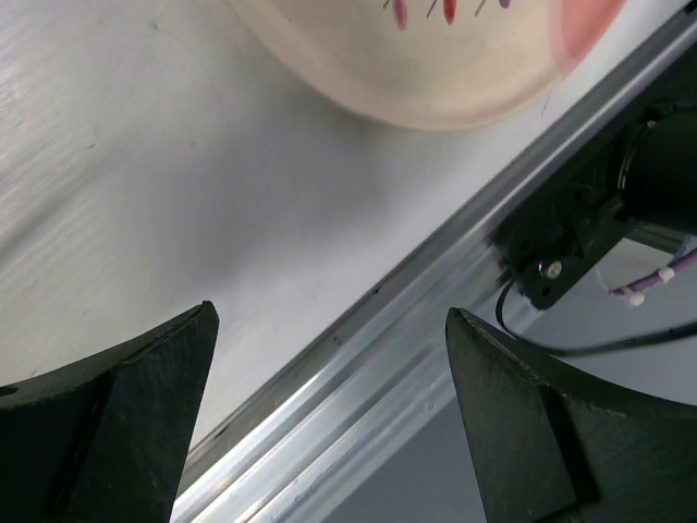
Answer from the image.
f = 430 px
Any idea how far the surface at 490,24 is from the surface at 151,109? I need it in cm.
13.9
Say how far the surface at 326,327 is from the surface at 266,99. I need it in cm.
10.6
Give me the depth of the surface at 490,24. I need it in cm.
17.7
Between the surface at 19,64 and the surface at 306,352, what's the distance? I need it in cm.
15.3
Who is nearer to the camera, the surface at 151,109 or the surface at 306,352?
surface at 151,109
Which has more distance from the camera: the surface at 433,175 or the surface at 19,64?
surface at 433,175
